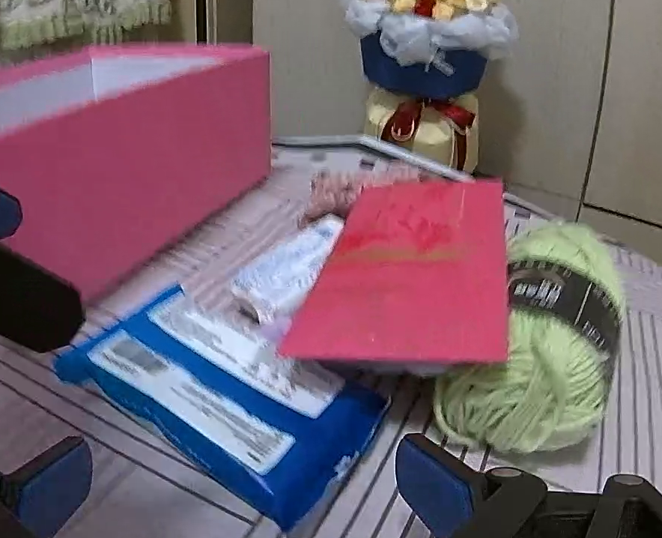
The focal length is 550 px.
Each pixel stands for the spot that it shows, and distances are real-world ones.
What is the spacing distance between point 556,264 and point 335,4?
92.5cm

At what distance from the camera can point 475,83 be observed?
80.3cm

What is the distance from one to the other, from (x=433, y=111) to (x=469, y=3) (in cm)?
18.3

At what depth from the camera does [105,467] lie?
196 millimetres

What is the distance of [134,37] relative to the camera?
118.7 cm

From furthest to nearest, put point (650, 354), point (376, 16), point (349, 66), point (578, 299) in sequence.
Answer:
point (349, 66) → point (376, 16) → point (650, 354) → point (578, 299)

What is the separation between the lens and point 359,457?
0.708 feet

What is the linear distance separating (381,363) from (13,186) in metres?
0.176

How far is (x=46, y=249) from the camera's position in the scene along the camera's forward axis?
0.249m

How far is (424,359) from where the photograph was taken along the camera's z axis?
196 mm

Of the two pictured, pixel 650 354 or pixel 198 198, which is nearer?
pixel 650 354

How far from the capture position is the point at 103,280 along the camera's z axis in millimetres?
297

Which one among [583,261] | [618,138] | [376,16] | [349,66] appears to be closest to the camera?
[583,261]

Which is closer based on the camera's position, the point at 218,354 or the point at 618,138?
the point at 218,354

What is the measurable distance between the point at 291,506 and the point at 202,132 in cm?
26.1

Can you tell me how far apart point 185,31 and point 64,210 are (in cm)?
116.2

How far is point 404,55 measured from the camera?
0.741 meters

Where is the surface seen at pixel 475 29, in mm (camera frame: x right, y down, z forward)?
(209, -333, 714)

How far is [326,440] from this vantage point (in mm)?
208

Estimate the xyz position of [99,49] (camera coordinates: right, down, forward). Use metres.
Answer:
(-0.217, -0.220, 0.483)

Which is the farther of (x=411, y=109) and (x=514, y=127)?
(x=514, y=127)

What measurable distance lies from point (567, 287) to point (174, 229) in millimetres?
245

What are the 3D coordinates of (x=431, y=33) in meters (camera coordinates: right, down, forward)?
(0.147, -0.324, 0.718)
